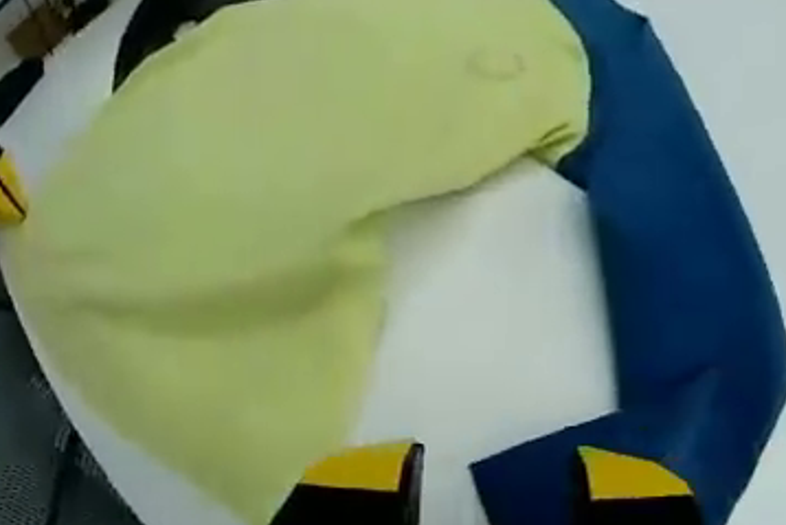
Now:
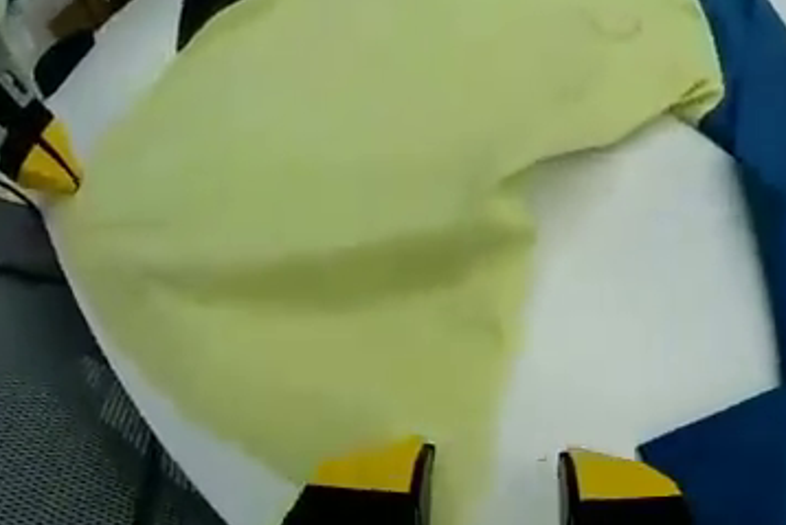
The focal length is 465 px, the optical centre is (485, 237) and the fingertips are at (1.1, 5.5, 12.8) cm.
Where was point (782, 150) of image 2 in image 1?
[640, 188]
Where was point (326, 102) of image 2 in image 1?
[229, 148]
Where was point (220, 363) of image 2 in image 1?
[140, 384]
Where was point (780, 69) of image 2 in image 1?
[653, 105]
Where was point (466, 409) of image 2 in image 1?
[324, 429]
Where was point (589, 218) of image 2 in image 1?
[438, 256]
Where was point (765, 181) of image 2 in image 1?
[617, 218]
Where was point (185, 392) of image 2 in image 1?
[114, 410]
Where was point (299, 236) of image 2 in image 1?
[200, 271]
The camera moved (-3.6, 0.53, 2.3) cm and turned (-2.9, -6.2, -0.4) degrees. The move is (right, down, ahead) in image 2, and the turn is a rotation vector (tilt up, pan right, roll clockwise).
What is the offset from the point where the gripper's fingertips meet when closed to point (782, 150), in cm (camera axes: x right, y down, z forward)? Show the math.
Match in image 1: (640, 188)
Lens distortion: too large to triangulate
Depth ≈ 17.1 cm
Right of the camera ≈ 13.0 cm
Down from the camera ≈ -3.8 cm
Offset = (right, down, depth) - fingertips = (13.0, -3.8, 17.1) - (1.1, 5.5, 12.8) = (11.9, -9.3, 4.3) cm
Between the fingers? no
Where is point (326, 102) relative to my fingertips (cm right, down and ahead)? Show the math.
Match in image 1: (229, 148)
Lens distortion: too large to triangulate
Depth ≈ 21.7 cm
Right of the camera ≈ -8.0 cm
Down from the camera ≈ -6.8 cm
Offset = (right, down, depth) - fingertips = (-8.0, -6.8, 21.7) - (1.1, 5.5, 12.8) = (-9.1, -12.3, 8.9) cm
Between the fingers? no
